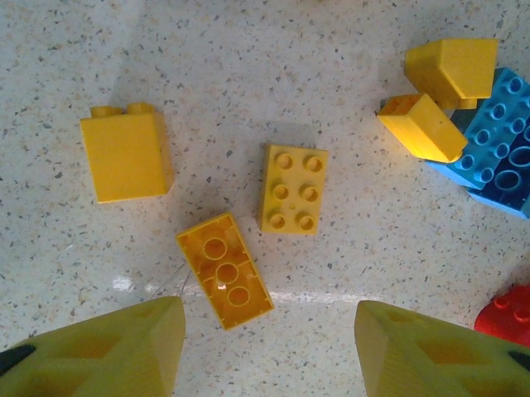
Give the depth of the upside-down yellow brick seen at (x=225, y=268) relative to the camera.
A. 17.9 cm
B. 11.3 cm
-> A.
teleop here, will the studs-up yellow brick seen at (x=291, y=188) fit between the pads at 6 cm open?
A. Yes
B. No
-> A.
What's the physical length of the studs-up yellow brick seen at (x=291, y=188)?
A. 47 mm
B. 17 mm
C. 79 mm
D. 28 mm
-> A.
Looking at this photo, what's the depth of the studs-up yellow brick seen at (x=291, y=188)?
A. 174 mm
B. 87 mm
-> A.
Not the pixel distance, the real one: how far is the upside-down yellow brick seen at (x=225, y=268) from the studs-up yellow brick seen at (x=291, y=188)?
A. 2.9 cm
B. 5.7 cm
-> B.
